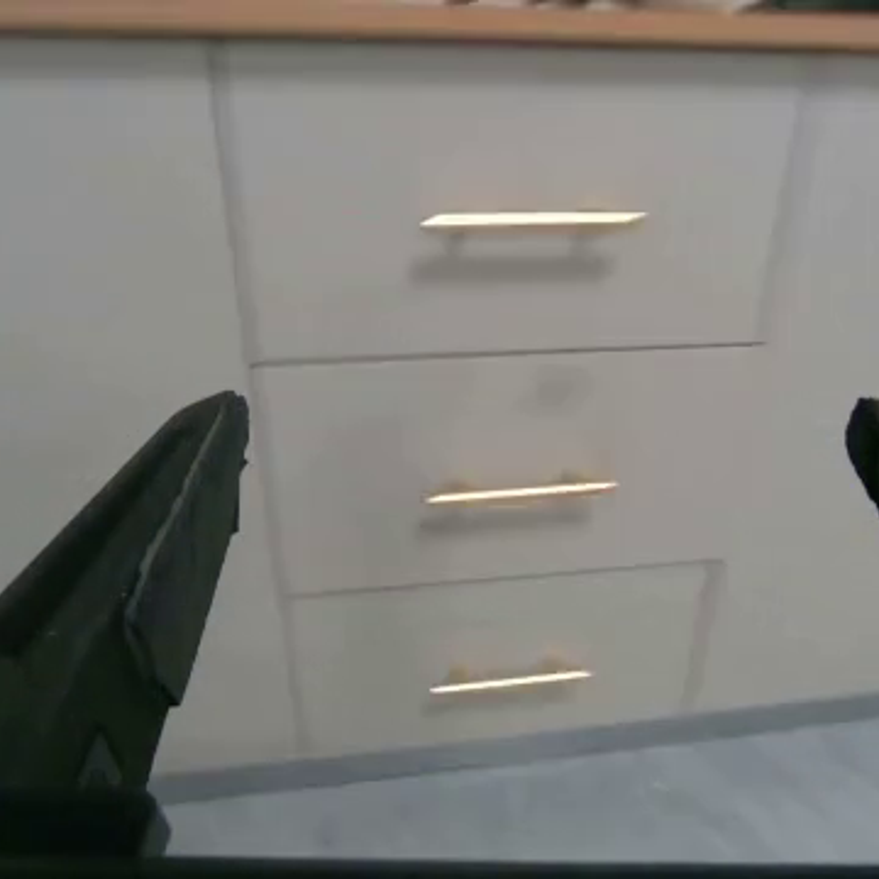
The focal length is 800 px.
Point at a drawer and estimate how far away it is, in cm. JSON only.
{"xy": [382, 135], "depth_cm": 53.4}
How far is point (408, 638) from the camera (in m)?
0.768
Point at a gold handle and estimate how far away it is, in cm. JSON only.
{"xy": [511, 220], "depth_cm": 57.2}
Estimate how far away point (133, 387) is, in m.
0.590
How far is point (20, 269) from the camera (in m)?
0.535
